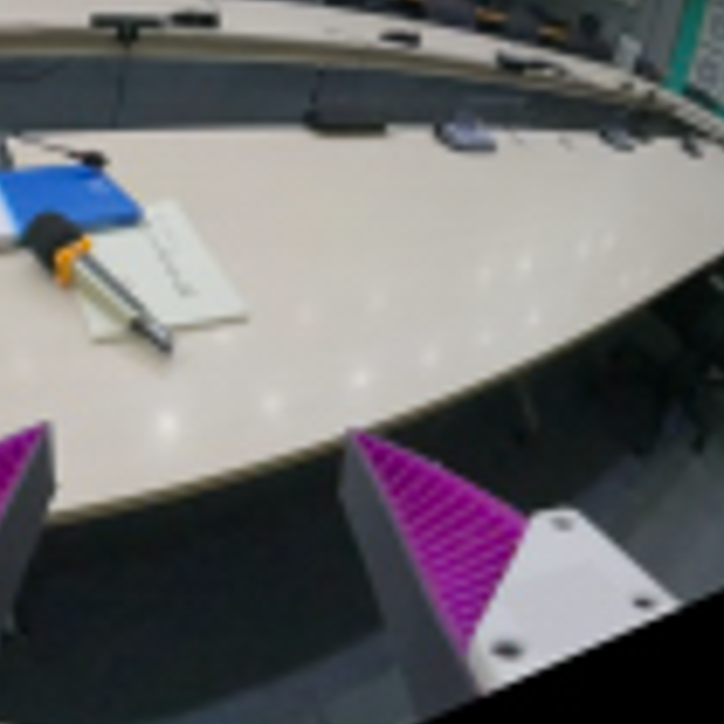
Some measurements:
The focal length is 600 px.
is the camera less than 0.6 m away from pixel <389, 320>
No.
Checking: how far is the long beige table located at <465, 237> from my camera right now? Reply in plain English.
I'd say 1.208 m.
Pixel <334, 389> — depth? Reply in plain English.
It's about 0.759 m away.
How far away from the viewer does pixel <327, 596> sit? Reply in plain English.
1.454 m or so.
